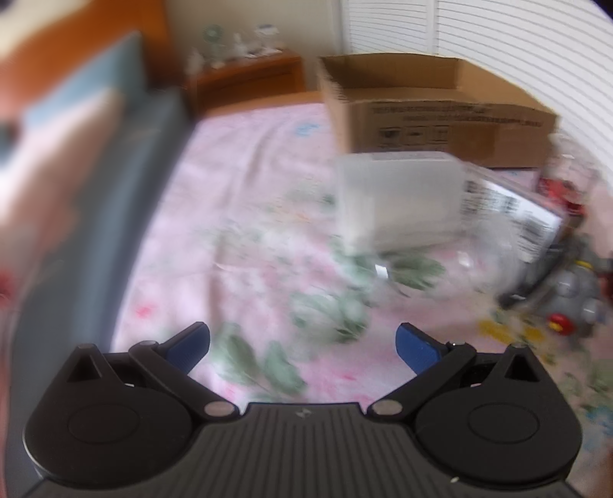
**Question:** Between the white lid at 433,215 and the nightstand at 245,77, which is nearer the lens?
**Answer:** white lid

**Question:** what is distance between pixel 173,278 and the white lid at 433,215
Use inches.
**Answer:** 7.7

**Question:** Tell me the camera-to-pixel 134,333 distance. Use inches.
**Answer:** 7.2

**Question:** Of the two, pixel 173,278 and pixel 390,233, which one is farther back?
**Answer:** pixel 173,278

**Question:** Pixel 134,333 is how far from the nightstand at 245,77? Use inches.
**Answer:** 41.8

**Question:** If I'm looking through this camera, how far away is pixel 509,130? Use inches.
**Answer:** 8.1

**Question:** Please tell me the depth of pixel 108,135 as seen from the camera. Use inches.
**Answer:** 27.4

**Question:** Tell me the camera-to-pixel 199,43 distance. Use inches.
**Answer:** 40.4

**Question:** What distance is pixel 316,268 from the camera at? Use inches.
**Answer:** 7.8

